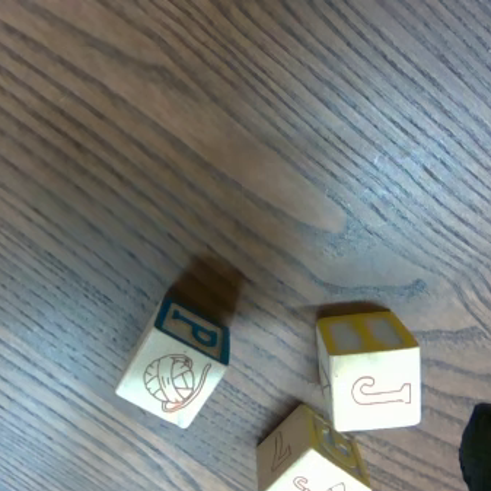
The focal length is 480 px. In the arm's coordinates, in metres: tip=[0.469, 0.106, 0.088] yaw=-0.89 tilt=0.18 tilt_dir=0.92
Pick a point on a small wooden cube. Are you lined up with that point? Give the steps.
Small wooden cube: pixel (312, 466)
Spot straight below the gripper: (216, 283)
Offset right in the picture: about 0.037 m
Offset up in the picture: about -0.059 m
Picture right, in the arm's axes = (cos(yaw), sin(yaw)) = (cos(-0.89), sin(-0.89)) = (0.629, -0.777)
Picture up, in the arm's axes = (-sin(yaw), cos(yaw)) = (0.777, 0.629)
Move = offset right * picture right + offset up * picture up = 0.037 * (0.629, -0.777) + (-0.059) * (0.777, 0.629) = (-0.023, -0.066) m
New position = tip + move = (0.469, 0.106) + (-0.023, -0.066) = (0.446, 0.040) m
Distance to move = sqrt((-0.023)^2 + (-0.066)^2) = 0.070 m
Lined up (within 0.02 m)? 0.070 >= 0.02, so no
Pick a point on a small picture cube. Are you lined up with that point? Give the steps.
Small picture cube: pixel (367, 344)
Spot straight below the gripper: (216, 283)
Offset right in the picture: about 0.052 m
Offset up in the picture: about -0.012 m
Picture right, in the arm's axes = (cos(yaw), sin(yaw)) = (cos(-0.89), sin(-0.89)) = (0.629, -0.777)
Picture up, in the arm's axes = (-sin(yaw), cos(yaw)) = (0.777, 0.629)
Move = offset right * picture right + offset up * picture up = 0.052 * (0.629, -0.777) + (-0.012) * (0.777, 0.629) = (0.023, -0.048) m
New position = tip + move = (0.469, 0.106) + (0.023, -0.048) = (0.492, 0.058) m
Distance to move = sqrt(0.023^2 + (-0.048)^2) = 0.053 m
Lined up (within 0.02 m)? 0.053 >= 0.02, so no
